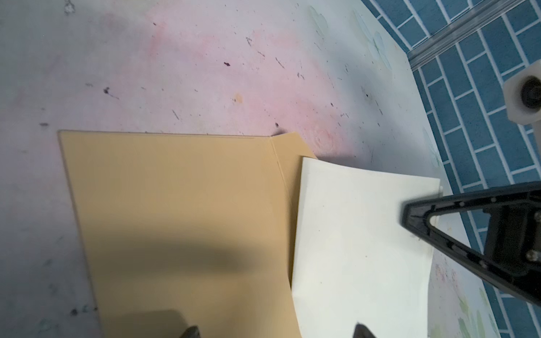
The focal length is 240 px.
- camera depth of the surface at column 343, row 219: 15.8 centimeters
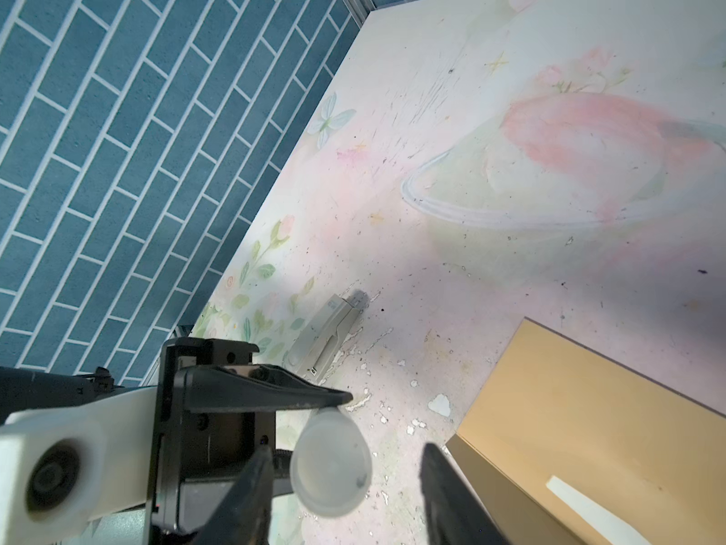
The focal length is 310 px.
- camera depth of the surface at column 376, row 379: 33.2 centimeters
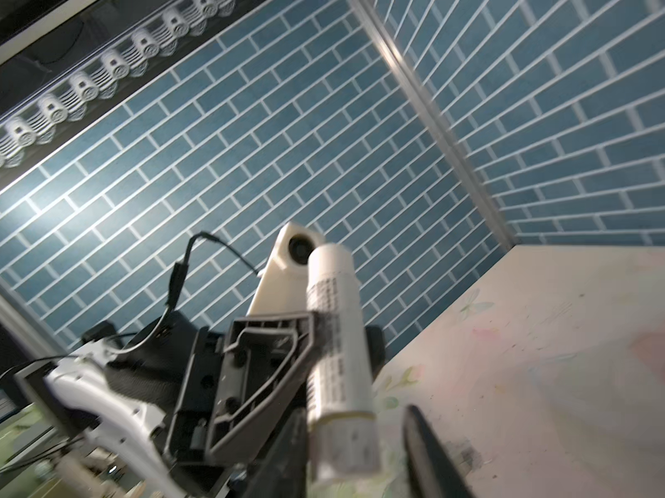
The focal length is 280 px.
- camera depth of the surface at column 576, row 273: 48.4 centimeters
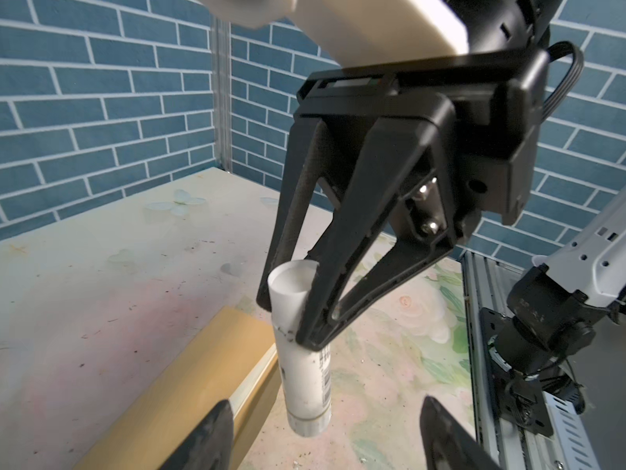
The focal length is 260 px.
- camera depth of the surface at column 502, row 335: 37.2 centimeters
